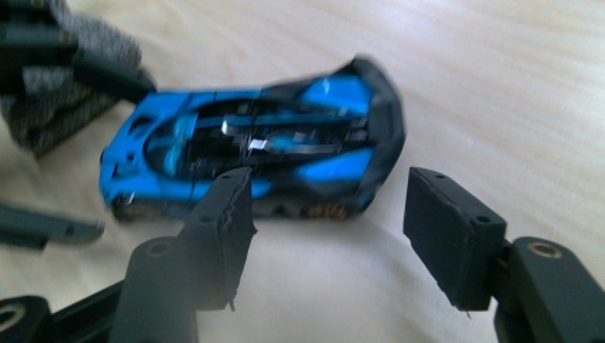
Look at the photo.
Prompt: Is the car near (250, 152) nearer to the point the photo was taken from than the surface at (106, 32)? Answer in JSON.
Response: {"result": true}

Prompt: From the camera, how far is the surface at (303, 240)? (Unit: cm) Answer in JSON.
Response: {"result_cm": 14.0}

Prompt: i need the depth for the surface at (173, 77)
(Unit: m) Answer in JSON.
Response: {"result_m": 0.206}

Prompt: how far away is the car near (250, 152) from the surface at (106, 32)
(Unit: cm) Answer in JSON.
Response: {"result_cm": 14.5}

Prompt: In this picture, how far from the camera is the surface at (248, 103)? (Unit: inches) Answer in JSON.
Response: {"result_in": 5.7}

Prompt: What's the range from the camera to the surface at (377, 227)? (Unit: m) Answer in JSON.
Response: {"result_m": 0.137}

